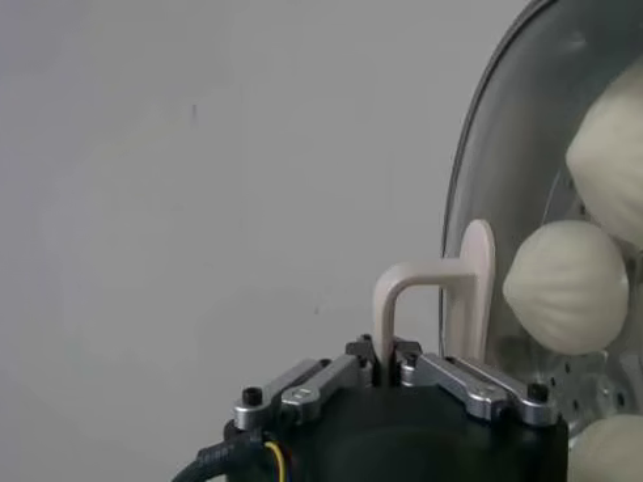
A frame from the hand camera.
Judging by eye, the spot at (329, 135) is 48.4 centimetres from the camera.
Judging by eye, the spot at (301, 98) is 47.9 centimetres from the camera.
Judging by eye, the spot at (126, 109) is 48.9 centimetres from the camera.
Judging by eye, the spot at (39, 400) is 53.7 centimetres from the camera.
Judging by eye, the spot at (94, 81) is 48.6 centimetres from the camera.
Judging by eye, the spot at (46, 322) is 52.5 centimetres from the camera.
Taking depth into account, the spot at (46, 322) and the spot at (578, 380) are 55.1 centimetres apart.
The range from the camera to the spot at (578, 380) is 25.4 centimetres.
